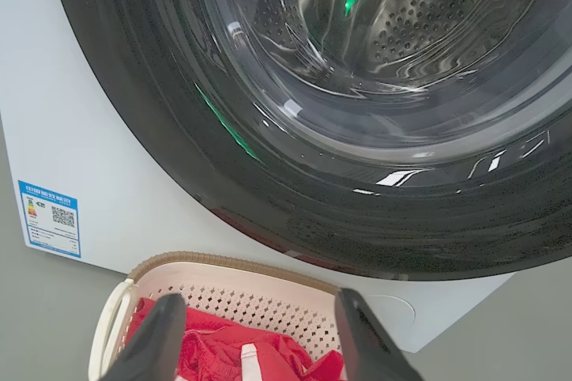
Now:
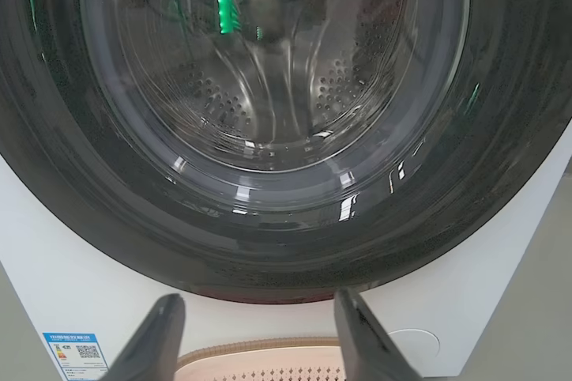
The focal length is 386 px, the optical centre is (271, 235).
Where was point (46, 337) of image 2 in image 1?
[20, 186]
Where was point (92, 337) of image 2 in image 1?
[73, 202]
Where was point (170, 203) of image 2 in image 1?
[221, 82]
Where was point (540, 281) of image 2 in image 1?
[504, 293]
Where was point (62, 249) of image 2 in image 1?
[74, 93]
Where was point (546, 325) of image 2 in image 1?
[498, 332]
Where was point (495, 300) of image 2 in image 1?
[483, 296]
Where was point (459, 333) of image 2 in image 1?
[435, 315]
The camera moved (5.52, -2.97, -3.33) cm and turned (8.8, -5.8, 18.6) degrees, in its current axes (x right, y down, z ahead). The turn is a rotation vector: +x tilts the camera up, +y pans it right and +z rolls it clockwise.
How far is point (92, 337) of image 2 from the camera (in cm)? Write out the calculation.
In image 1: (73, 202)
Lens distortion: small
Without the rotation = (73, 202) rotated by (-8.8, 5.8, -18.6) degrees = (127, 317)
Disparity in x = 127 - 92 = 35 px
Pixels from centre = 127 - 271 = -144 px
Depth = (focal length * move right - pixels from centre * move ahead) / disparity = (386 * 5.52 - (-144) * (-3.33)) / 35 = (2130.72 - 479.52) / 35 = 1651.2 / 35 = 47.2 cm
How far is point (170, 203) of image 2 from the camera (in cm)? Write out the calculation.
In image 1: (221, 82)
Lens distortion: small
Without the rotation = (221, 82) rotated by (-8.8, 5.8, -18.6) degrees = (227, 164)
Disparity in x = 227 - 170 = 57 px
Pixels from centre = 227 - 271 = -44 px
Depth = (focal length * move right - pixels from centre * move ahead) / disparity = (386 * 5.52 - (-44) * (-3.33)) / 57 = (2130.72 - 146.52) / 57 = 1984.2 / 57 = 34.8 cm
